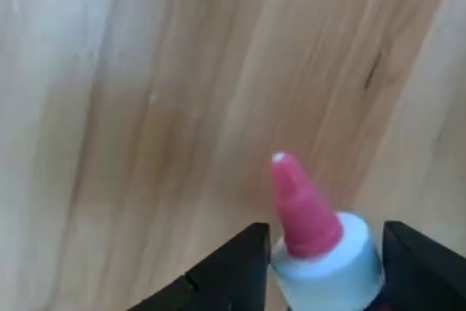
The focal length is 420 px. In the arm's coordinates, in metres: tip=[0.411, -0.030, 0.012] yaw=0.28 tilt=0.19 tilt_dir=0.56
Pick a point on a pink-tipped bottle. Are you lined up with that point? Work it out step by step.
Pink-tipped bottle: pixel (319, 272)
Going straight down, the gripper lands at: (328, 243)
Gap right in the image: about -0.005 m
Gap up in the image: about -0.003 m
Image right, in the arm's axes = (cos(yaw), sin(yaw)) = (cos(0.28), sin(0.28)) = (0.961, 0.276)
Image up, in the arm's axes = (-sin(yaw), cos(yaw)) = (-0.276, 0.961)
Move = gap right * image right + gap up * image up = -0.005 * (0.961, 0.276) + (-0.003) * (-0.276, 0.961) = (-0.004, -0.004) m
New position = tip + move = (0.411, -0.030) + (-0.004, -0.004) = (0.407, -0.034) m
Length of the move = sqrt((-0.004)^2 + (-0.004)^2) = 0.006 m
Lined up (within 0.02 m)? 0.006 < 0.02, so yes
